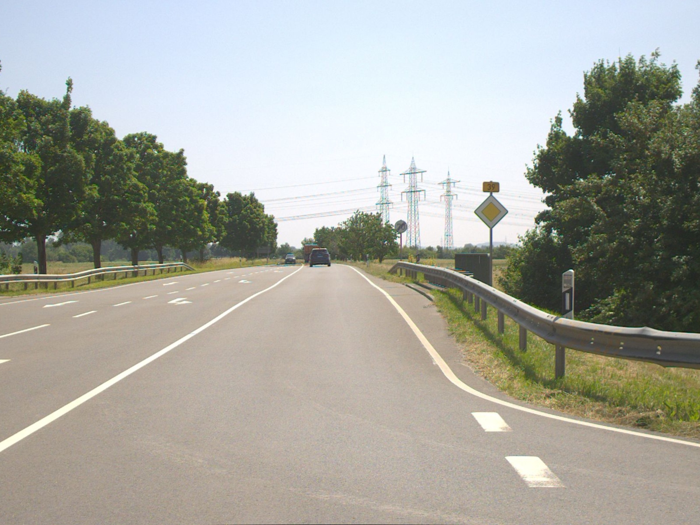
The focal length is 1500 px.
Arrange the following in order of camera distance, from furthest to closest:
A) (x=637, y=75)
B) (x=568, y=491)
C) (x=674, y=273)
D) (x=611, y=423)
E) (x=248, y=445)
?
1. (x=637, y=75)
2. (x=674, y=273)
3. (x=611, y=423)
4. (x=248, y=445)
5. (x=568, y=491)

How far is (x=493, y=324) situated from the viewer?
26216 mm

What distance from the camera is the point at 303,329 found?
27.5m

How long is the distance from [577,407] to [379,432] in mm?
2486

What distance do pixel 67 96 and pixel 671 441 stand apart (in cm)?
5921

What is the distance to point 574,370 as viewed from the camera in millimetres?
18540

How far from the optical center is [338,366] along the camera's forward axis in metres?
19.6

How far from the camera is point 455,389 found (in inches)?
654

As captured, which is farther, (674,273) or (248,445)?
(674,273)

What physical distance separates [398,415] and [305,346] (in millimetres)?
9202

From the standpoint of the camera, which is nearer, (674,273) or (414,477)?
(414,477)

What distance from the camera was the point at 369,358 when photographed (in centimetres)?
2074

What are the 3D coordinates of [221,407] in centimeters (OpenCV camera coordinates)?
(-125, 140, 1454)

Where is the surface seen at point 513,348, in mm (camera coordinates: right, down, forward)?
(2254, 1184, 20713)

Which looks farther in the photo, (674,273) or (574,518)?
(674,273)

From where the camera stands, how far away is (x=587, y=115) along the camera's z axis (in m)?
55.3

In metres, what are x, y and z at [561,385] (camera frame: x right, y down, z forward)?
(2.24, 1.30, 15.95)

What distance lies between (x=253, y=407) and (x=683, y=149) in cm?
2526

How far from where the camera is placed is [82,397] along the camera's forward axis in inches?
610

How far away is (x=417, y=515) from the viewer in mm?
8774

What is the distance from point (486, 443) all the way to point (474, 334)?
1209 centimetres

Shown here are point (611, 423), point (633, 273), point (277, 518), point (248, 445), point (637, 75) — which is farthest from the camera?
point (637, 75)

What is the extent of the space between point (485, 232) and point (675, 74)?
2216 cm
